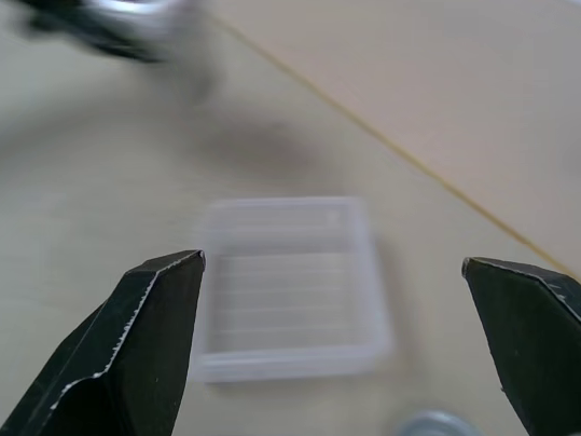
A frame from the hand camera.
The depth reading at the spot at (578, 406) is 7 centimeters.
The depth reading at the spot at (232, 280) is 26 centimeters.
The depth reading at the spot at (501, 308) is 9 centimeters.
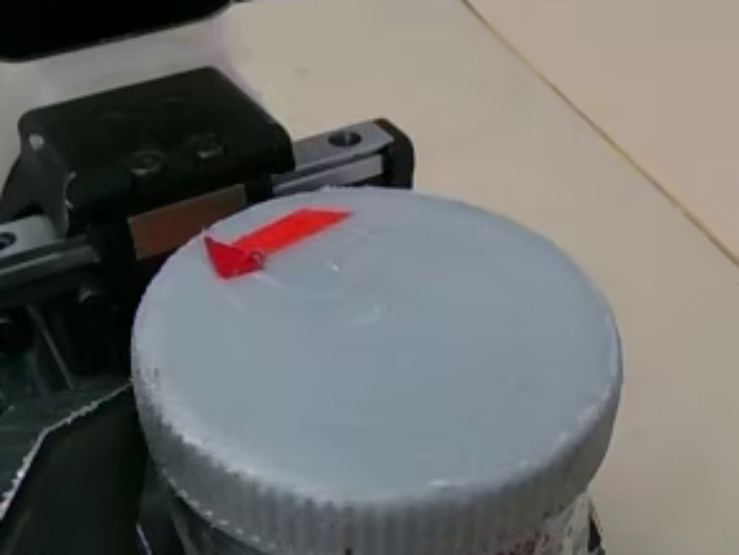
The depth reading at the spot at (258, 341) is 10 centimeters.
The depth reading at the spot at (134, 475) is 9 centimeters.
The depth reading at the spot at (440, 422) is 9 centimeters.
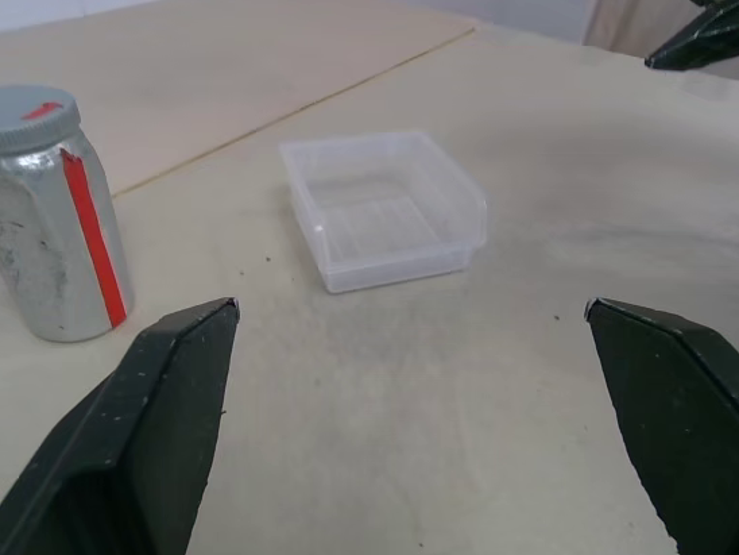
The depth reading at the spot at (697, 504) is 7 centimeters.
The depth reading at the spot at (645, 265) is 33 centimeters.
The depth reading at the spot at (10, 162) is 21 centimeters.
